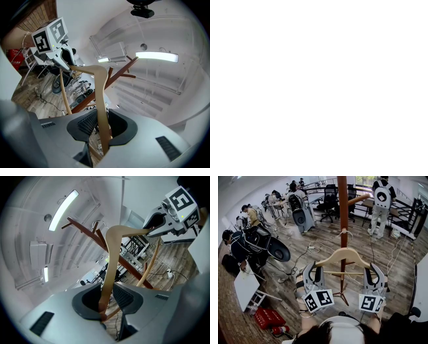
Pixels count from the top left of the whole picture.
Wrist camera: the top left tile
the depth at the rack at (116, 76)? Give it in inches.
About 11.1 in.
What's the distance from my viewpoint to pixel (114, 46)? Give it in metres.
About 1.530 m.
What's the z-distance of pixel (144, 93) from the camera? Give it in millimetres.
About 2708 mm.
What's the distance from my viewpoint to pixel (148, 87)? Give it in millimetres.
About 2232 mm.
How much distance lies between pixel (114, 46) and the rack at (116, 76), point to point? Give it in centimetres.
About 181.1 cm.
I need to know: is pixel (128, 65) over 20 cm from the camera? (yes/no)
Yes.
